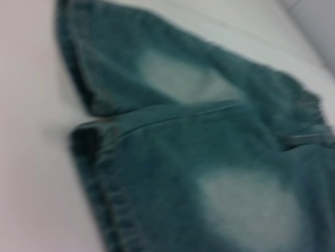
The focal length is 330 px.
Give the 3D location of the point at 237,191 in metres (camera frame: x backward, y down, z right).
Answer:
(-0.343, 0.066, 0.071)

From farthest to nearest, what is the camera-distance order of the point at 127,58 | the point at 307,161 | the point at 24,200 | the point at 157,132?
the point at 307,161 → the point at 127,58 → the point at 157,132 → the point at 24,200

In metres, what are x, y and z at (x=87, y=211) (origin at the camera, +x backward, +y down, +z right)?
(-0.234, 0.060, -0.056)

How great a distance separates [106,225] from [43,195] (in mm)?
48

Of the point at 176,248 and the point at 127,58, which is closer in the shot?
the point at 176,248

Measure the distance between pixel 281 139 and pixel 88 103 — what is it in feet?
0.884

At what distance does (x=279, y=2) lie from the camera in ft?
3.522

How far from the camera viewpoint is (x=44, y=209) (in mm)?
216

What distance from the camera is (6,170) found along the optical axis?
0.707 ft

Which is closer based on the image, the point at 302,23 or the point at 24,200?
the point at 24,200

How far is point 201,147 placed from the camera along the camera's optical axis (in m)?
0.337

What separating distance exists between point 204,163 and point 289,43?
658 millimetres

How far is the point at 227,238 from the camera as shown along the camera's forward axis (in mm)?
299

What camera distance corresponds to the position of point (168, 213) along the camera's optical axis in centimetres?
27.3

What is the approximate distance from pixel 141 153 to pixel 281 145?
23.3 centimetres

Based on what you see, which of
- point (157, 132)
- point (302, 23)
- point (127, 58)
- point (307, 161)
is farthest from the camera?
point (302, 23)

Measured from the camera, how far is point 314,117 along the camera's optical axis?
21.09 inches

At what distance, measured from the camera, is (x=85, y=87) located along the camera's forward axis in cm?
30.1

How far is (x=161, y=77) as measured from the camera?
1.275 feet

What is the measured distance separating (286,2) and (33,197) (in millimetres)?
1048

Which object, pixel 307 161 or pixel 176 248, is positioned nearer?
pixel 176 248

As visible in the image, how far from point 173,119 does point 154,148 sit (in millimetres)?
44

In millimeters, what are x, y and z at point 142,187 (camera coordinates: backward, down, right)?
(-271, 50, -20)
